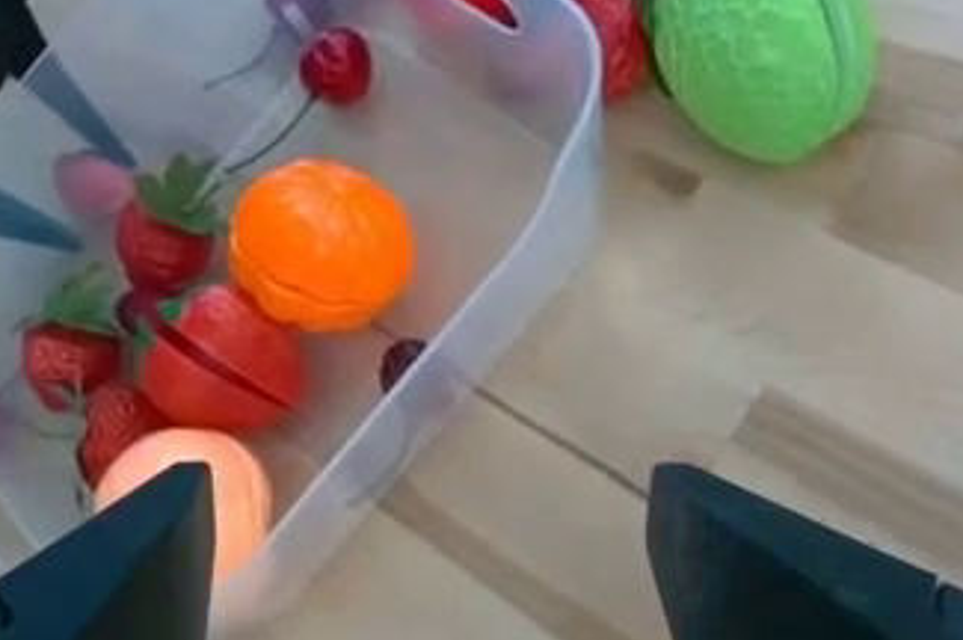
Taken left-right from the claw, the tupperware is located 2.6 cm right.
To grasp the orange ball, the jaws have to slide left.
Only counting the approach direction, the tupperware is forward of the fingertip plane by 19.7 cm.
